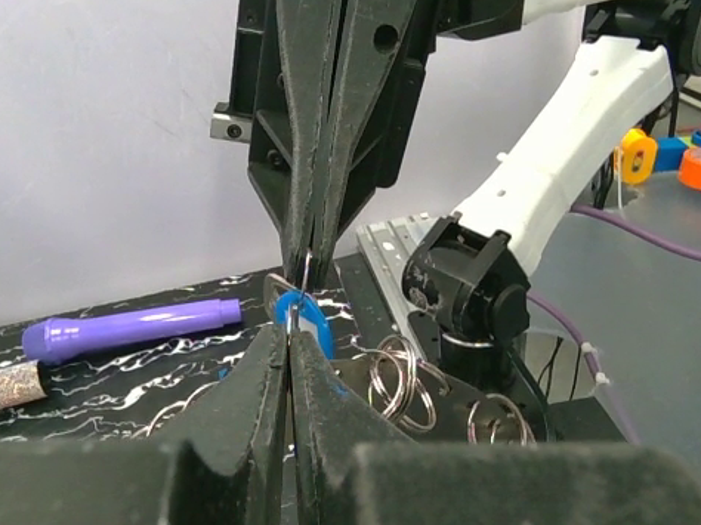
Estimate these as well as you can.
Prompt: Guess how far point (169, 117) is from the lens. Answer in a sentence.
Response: I'd say 61.2 centimeters.

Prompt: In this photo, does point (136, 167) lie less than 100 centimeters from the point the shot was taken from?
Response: yes

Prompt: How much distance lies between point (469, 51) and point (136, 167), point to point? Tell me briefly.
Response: roughly 39.7 centimeters

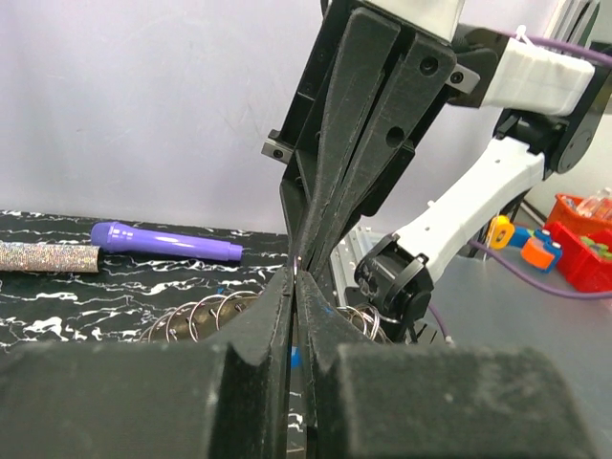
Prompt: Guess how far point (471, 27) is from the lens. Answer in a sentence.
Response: I'd say 26.7 centimeters.

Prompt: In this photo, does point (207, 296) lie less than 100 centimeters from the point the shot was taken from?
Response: yes

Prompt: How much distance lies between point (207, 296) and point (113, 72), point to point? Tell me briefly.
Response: roughly 37.0 centimeters

